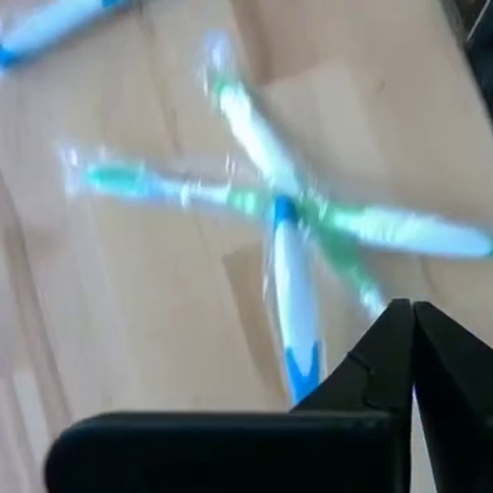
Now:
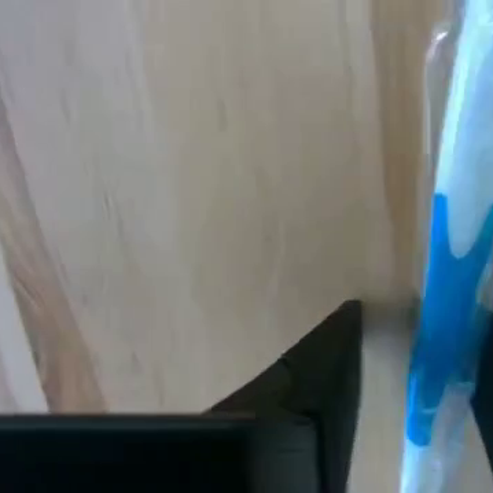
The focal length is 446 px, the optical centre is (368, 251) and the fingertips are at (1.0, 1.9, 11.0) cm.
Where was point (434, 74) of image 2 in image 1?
[266, 294]
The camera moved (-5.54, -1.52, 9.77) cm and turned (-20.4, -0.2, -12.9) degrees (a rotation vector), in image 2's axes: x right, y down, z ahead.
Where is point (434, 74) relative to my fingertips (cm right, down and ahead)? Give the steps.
Match in image 1: (266, 294)
Lens distortion: small
Corrected for the turn = (266, 294) rotated by (20.4, 0.2, 12.9) degrees = (275, 109)
Disparity in x = 275 - 434 = -159 px
Pixels from centre = 275 - 368 = -93 px
Depth = (focal length * move right - pixels from centre * move ahead) / disparity = (446 * (-5.54) - (-93) * 9.77) / (-159) = (-2470.84 - (-908.61)) / (-159) = -1562.23 / (-159) = 9.8 cm
Right of the camera = (x - centre x) * depth / focal length = (434 - 368) * 9.8 / 446 = 1.5 cm
Down from the camera = (y - centre y) * depth / focal length = (74 - 251) * 9.8 / 446 = -3.9 cm
Offset = (right, down, depth) - fingertips = (1.5, -3.9, 9.8) - (1.0, 1.9, 11.0) = (0.5, -5.8, -1.2) cm
Would the fingertips close on that exact spot? no
